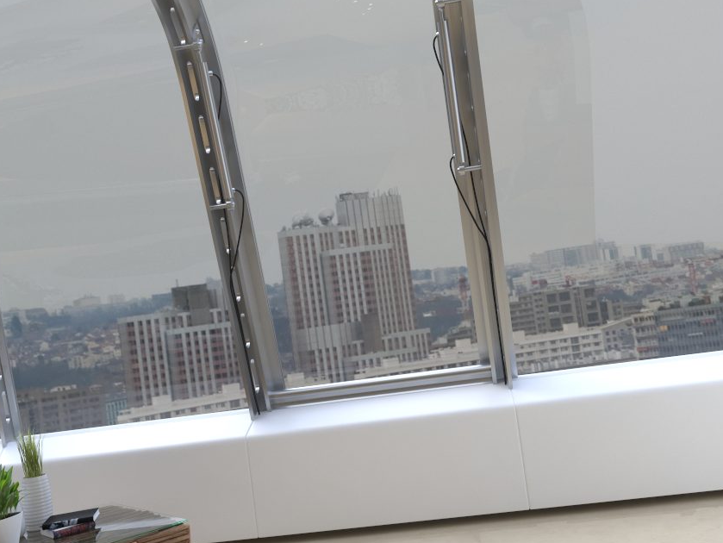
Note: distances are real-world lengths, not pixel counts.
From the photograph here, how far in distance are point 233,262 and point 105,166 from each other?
3.31 ft

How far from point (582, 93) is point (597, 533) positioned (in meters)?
2.37

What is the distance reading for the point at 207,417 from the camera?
4772 millimetres

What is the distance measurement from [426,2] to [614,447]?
2.64 metres

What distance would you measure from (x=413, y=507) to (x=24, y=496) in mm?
1996

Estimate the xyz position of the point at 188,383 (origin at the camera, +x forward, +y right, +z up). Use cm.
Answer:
(492, -111, -72)

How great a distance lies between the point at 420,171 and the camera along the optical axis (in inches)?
176

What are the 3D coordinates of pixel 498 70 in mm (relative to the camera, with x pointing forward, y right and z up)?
(4304, 771, 1131)

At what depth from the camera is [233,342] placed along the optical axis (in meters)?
4.82

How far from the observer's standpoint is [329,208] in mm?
4571

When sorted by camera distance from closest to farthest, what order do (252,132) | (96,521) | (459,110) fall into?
(96,521) → (459,110) → (252,132)

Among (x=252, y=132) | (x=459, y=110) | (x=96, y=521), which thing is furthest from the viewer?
(x=252, y=132)

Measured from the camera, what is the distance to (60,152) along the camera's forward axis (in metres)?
4.63

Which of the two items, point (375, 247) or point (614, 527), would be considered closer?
point (614, 527)

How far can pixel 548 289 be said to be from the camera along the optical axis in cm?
457

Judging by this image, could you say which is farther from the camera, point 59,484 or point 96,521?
point 59,484

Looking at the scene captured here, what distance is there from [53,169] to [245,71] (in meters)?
1.33

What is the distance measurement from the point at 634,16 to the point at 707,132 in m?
0.77

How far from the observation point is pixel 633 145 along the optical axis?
433cm

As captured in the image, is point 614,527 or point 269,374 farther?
point 269,374

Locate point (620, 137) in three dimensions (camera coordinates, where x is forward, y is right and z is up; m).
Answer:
(4.33, 1.47, 0.76)

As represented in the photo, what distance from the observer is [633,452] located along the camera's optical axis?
13.5 ft

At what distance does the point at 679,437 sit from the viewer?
408cm
